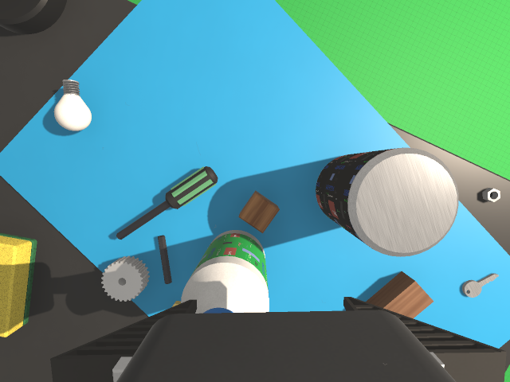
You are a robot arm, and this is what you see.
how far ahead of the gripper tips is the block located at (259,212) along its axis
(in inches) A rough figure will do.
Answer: Around 6 inches.
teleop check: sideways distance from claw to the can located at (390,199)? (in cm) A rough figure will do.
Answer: Right by 8 centimetres.
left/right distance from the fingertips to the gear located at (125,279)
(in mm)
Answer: Left by 142 millimetres.
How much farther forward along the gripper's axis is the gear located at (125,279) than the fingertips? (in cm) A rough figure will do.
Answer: Around 15 centimetres.
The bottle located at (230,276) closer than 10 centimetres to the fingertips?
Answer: Yes.
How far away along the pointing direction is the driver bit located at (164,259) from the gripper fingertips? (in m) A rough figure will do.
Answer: Around 0.16 metres.
